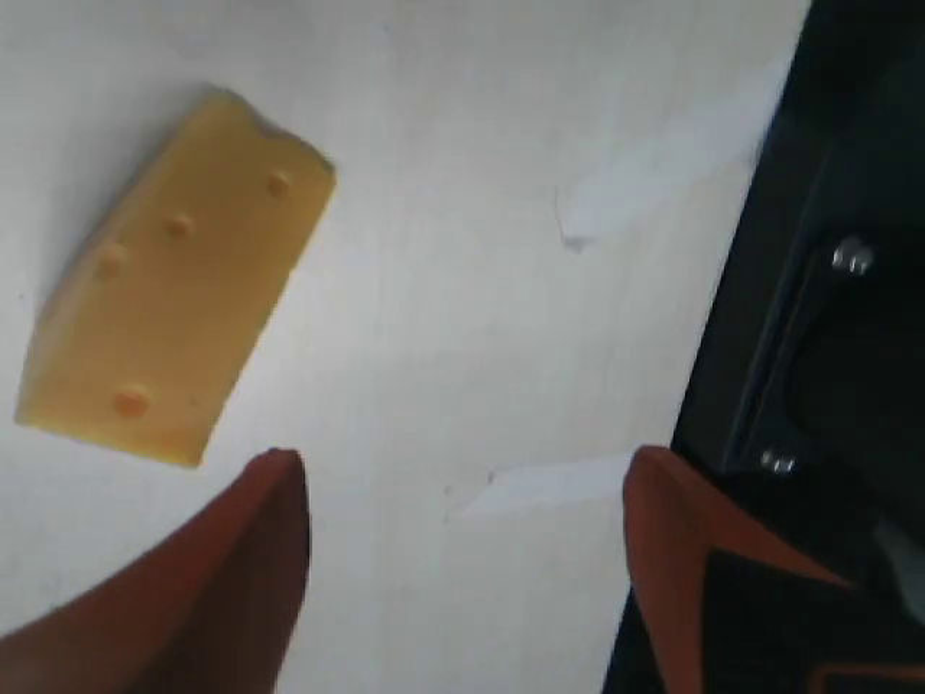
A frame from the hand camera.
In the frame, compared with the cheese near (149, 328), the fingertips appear lower.
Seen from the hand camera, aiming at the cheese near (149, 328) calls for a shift up.
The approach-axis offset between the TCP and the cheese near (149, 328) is 2 cm.
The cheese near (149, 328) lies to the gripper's left.
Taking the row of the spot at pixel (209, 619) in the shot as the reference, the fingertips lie above it.
